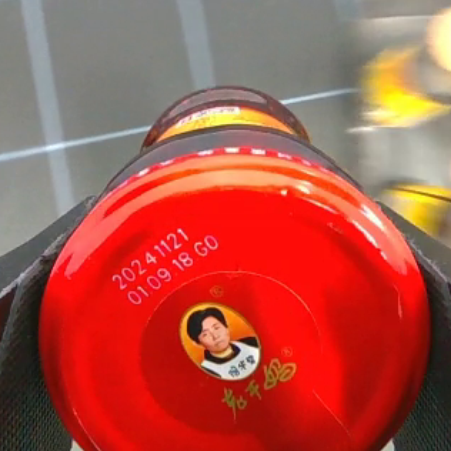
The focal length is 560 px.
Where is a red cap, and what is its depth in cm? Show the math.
Location: (236, 306)
Endpoints: (42, 318), (427, 318)
Size in the image = 427 - 42 = 385 px
Real size ~ 6.2 cm
Depth = focal length * real size / size in the image = 560 * 6.2 / 385 = 9.0 cm
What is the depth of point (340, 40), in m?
0.372
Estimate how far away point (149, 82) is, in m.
0.370
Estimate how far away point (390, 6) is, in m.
0.374
